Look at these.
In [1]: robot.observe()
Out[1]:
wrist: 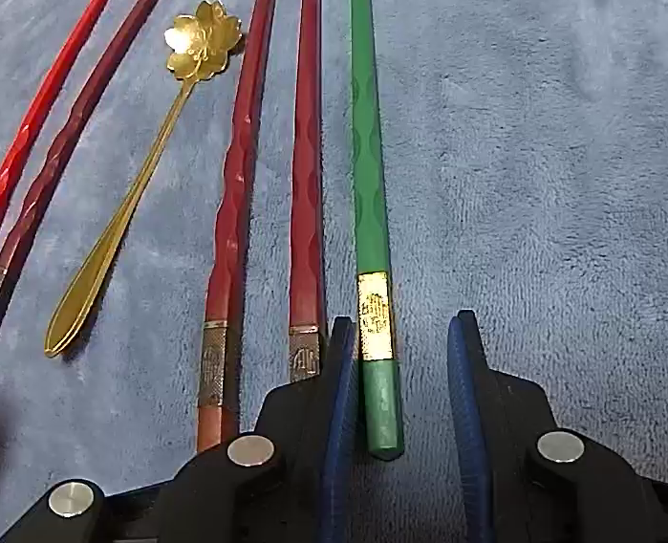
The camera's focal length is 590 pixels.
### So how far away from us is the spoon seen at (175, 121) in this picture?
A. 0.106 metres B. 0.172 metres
B.

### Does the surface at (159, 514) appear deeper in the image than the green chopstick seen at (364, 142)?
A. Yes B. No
B.

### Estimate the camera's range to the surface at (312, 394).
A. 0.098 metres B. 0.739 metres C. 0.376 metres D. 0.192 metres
A.

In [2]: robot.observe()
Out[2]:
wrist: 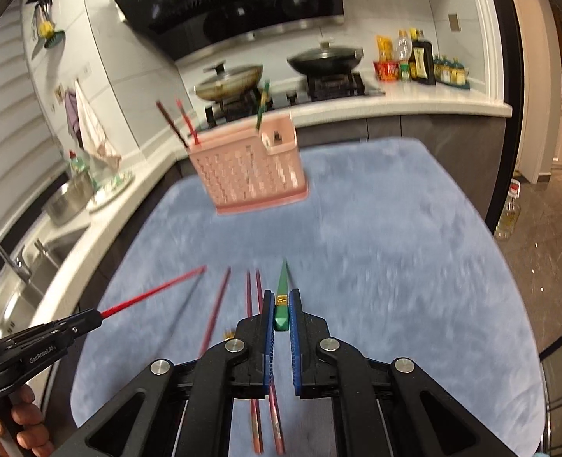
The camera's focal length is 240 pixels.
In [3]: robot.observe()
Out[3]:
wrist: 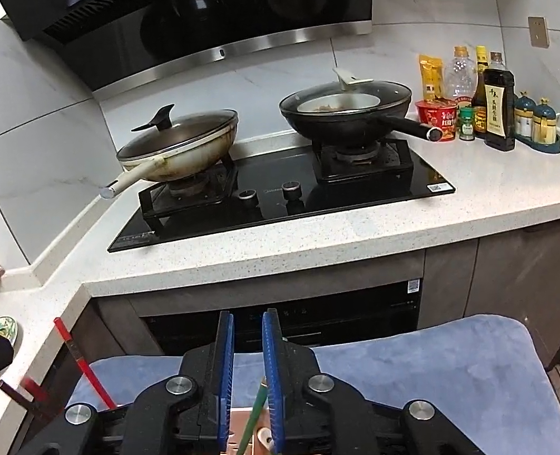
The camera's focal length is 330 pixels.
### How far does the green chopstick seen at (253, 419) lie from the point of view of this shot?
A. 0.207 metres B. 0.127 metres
A.

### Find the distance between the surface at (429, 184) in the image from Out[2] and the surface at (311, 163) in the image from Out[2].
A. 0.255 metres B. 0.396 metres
A.

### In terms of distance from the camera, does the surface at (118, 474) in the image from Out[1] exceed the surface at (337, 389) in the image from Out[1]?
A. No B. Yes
B.

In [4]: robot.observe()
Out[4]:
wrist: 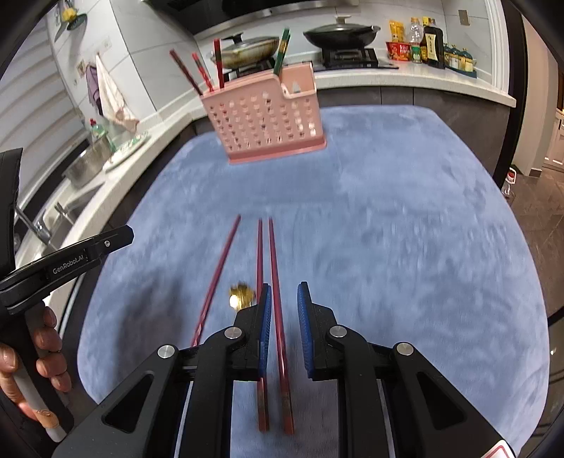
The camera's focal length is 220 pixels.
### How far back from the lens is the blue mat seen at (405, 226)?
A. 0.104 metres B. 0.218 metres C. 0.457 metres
B.

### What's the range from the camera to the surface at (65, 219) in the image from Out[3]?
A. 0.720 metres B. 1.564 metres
A.

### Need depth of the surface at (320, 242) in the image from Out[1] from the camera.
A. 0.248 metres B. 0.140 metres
B.

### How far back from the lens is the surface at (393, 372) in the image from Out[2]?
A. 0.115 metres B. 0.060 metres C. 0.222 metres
B.

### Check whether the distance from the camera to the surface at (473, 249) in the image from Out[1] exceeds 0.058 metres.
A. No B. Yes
B.

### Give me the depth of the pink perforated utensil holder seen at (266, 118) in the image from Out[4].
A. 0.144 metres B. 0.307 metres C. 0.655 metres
B.

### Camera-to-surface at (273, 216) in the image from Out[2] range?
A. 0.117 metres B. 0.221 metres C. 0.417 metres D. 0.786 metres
C.

